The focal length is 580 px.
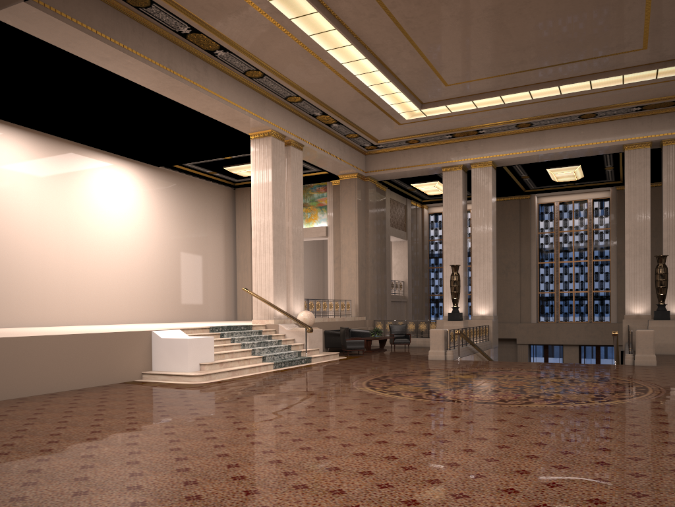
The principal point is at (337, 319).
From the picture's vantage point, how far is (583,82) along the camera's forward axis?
15.4 meters

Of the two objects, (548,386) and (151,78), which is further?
(151,78)

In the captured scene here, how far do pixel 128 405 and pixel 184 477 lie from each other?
4124 mm

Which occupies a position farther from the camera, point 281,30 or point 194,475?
point 281,30

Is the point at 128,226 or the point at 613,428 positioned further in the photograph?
the point at 128,226

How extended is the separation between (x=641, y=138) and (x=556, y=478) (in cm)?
1656

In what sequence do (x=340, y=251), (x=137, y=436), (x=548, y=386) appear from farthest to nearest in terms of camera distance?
1. (x=340, y=251)
2. (x=548, y=386)
3. (x=137, y=436)

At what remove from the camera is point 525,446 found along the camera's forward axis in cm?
556

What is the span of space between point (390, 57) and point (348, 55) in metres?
1.12

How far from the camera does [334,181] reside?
2244cm

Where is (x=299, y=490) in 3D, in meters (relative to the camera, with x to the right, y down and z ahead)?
(-0.28, 1.25, 4.28)

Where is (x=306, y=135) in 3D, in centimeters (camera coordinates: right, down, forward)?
(-93, -564, 1769)

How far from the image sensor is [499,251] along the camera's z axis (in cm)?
2630

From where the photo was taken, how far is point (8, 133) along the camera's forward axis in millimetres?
15194

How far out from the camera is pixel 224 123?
1553cm

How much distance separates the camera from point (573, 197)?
25450mm

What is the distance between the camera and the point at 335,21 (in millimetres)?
12181

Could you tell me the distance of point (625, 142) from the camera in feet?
58.5

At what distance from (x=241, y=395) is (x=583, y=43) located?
1131 cm

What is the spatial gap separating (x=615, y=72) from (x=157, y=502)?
1581cm

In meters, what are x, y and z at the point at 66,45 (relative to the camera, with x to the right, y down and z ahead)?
(-5.08, -5.15, 10.91)

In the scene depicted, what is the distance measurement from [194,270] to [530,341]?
1457cm

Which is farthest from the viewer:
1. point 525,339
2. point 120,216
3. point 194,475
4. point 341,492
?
point 525,339
